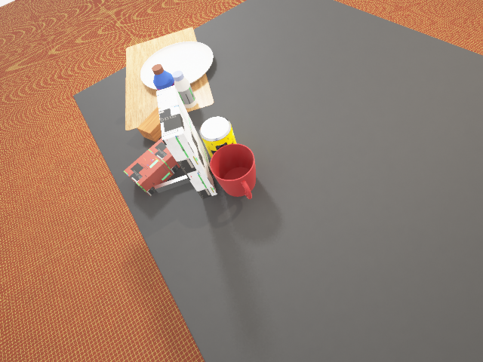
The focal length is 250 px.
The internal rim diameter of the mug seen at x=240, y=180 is 9.3 cm.
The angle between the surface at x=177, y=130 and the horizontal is 1°.
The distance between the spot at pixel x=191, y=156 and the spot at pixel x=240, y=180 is 11.4 cm.
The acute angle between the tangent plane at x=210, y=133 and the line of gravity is 90°.
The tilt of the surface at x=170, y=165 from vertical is 0°.
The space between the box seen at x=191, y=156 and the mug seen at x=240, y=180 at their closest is 1.1 cm.
